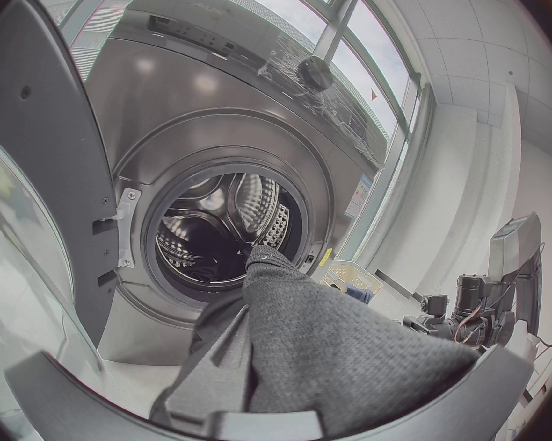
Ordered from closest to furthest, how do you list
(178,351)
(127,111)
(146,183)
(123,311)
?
(127,111) < (146,183) < (123,311) < (178,351)

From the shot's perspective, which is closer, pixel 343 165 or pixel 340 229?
pixel 343 165

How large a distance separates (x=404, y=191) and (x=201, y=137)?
91.49 inches

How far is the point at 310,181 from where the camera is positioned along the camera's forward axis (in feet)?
1.006

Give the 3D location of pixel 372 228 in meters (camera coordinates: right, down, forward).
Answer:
(1.236, 0.102, 1.960)

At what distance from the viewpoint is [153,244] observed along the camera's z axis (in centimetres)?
21.1

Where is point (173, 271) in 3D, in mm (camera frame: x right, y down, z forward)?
(-218, 110, 307)

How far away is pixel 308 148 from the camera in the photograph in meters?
0.270

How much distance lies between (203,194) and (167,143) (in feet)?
1.046

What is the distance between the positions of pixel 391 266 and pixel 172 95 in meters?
2.679

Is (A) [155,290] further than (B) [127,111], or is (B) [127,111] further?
(A) [155,290]

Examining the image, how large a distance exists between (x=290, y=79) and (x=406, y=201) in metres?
2.473

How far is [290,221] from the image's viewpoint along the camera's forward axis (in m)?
0.369

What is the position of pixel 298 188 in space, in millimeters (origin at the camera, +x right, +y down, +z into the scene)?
(40, -57, 295)

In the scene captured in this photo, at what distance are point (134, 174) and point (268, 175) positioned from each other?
7.57 inches

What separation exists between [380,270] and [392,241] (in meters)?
0.456

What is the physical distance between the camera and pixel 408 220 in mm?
1909

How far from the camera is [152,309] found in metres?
0.255

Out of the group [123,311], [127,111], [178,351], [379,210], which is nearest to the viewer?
[127,111]

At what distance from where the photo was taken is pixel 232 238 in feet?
2.011

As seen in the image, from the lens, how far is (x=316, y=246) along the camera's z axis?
0.396 meters

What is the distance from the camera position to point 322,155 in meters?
0.285

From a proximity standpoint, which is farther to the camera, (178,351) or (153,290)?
(178,351)
